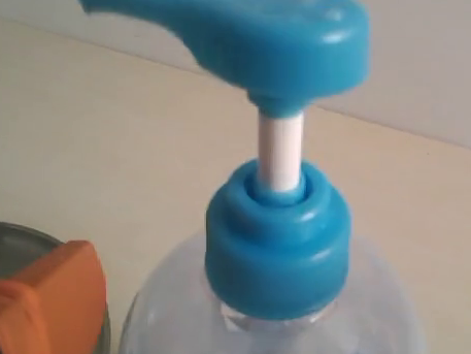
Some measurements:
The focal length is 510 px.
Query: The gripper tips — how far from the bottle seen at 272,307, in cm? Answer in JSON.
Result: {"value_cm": 1.1}
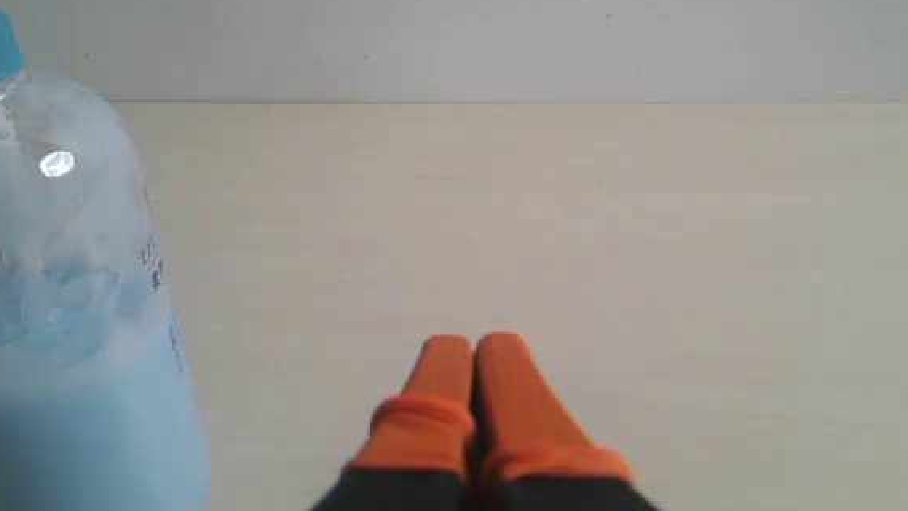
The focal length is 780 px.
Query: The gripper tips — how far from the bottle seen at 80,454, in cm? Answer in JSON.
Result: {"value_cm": 21.7}
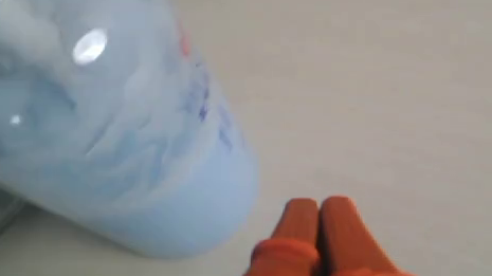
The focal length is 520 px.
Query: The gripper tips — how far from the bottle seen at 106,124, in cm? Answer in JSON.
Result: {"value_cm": 8.2}
